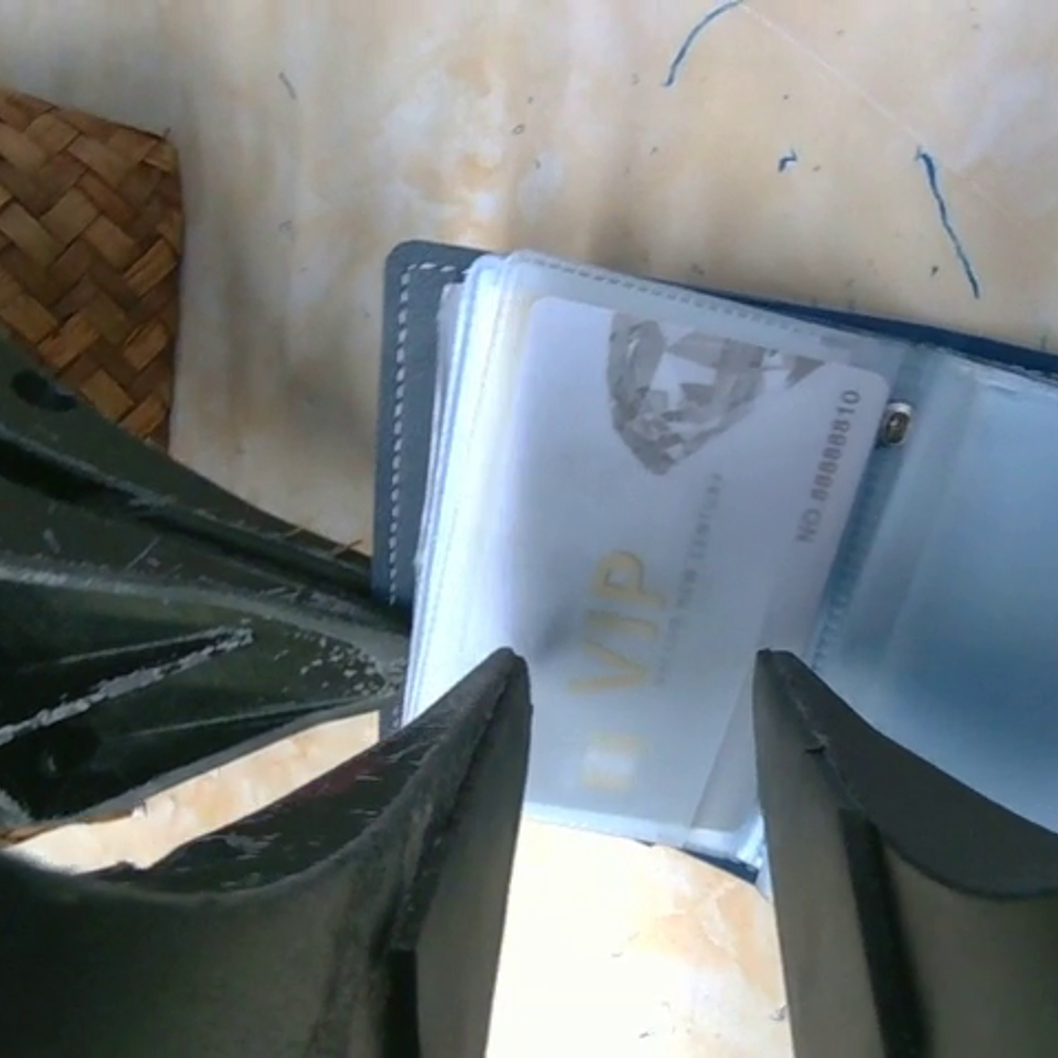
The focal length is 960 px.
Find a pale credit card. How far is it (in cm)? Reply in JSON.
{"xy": [693, 435], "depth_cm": 13.9}
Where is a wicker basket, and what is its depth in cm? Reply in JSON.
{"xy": [25, 192], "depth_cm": 19.9}
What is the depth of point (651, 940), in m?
0.193
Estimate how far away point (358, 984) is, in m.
0.060
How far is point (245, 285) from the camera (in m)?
0.226
